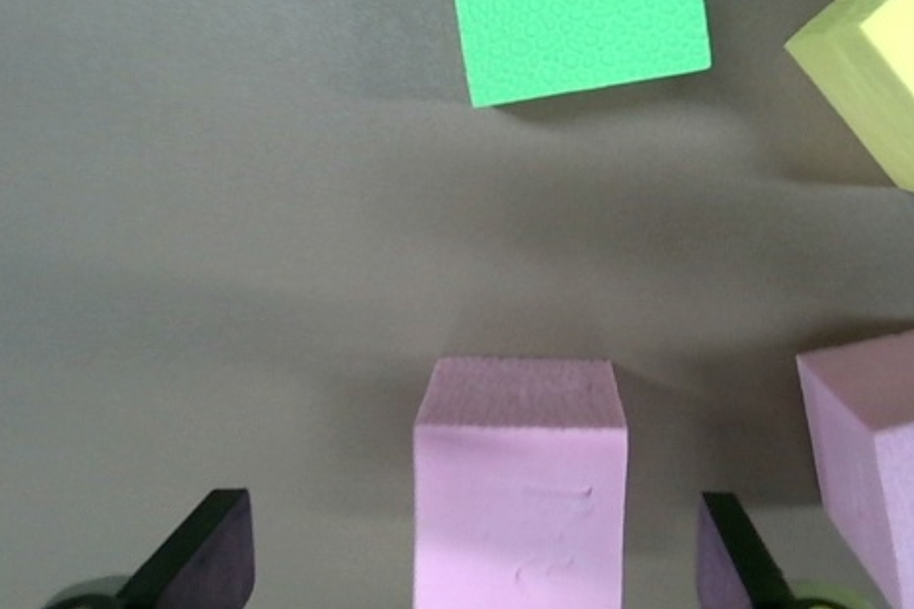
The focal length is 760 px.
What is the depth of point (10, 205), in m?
0.257
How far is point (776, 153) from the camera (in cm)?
25.0
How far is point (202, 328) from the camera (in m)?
0.264
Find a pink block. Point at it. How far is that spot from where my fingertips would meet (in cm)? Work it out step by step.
Where the fingertips would meet: pixel (474, 534), depth: about 16.4 cm
Pink block: pixel (520, 496), depth: about 21.0 cm
Ahead = object depth - fingertip depth = 21.0 - 16.4 = 4.6 cm
Right of the fingertips: about 1.0 cm
Down from the fingertips: about 0.7 cm
Straight-line distance = sqrt(ahead^2 + right^2 + down^2) = sqrt(4.6^2 + 1.0^2 + 0.7^2) = 4.8 cm
